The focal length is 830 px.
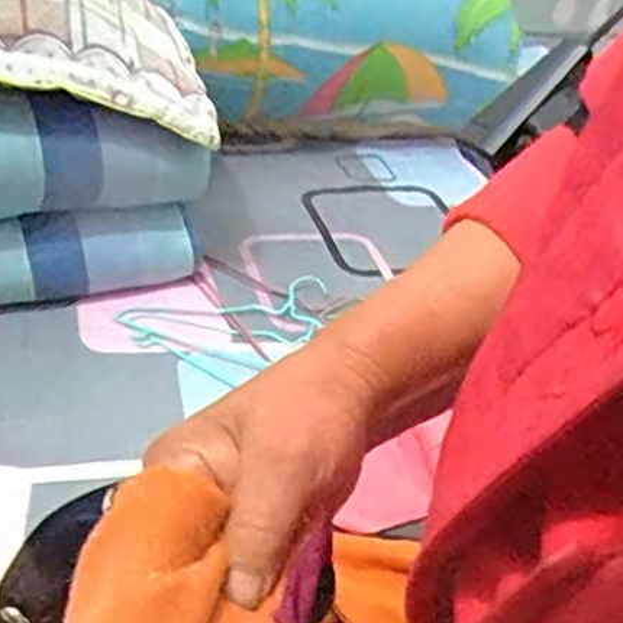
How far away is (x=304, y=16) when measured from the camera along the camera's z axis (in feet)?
4.750

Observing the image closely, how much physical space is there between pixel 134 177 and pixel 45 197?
4.72 inches

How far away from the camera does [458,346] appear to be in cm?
33.6

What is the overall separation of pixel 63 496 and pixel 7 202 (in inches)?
16.10

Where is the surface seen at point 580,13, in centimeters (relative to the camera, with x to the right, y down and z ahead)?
(66.5, -72.8, 221.9)

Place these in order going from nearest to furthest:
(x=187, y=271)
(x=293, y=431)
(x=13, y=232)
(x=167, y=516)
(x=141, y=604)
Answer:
(x=141, y=604), (x=167, y=516), (x=293, y=431), (x=13, y=232), (x=187, y=271)

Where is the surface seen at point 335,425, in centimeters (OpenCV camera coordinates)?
(0.8, 4.1, 29.0)

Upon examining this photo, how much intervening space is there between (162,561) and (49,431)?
0.841 metres

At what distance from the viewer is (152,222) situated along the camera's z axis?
1192 millimetres

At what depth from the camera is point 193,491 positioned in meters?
0.264

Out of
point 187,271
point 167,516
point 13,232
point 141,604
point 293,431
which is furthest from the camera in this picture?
point 187,271

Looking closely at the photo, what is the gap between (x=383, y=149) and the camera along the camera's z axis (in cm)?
161.1

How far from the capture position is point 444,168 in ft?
5.254

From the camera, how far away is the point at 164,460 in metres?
0.274

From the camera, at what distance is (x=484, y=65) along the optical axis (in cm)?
155.4

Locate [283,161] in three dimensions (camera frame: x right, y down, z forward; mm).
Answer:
(-54, -262, 1529)

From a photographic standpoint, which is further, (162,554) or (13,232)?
(13,232)

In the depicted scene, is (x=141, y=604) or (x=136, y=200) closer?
(x=141, y=604)

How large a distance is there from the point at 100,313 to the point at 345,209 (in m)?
0.540

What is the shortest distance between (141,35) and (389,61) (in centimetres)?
60.0

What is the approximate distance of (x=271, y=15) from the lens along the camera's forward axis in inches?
55.62

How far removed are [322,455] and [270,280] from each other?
1.012 m
